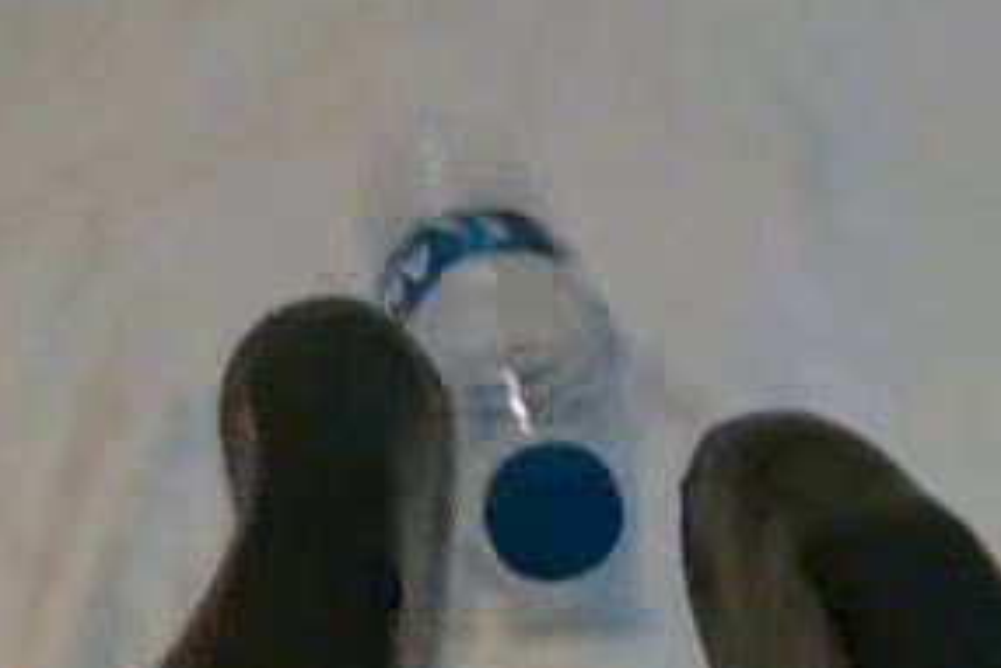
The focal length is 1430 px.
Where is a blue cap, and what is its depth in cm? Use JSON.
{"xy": [554, 512], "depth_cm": 31.2}
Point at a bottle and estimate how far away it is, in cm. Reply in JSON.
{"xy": [477, 274], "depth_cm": 36.6}
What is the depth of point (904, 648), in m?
0.070
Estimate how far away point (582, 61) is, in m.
0.597
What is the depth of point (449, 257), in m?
0.377
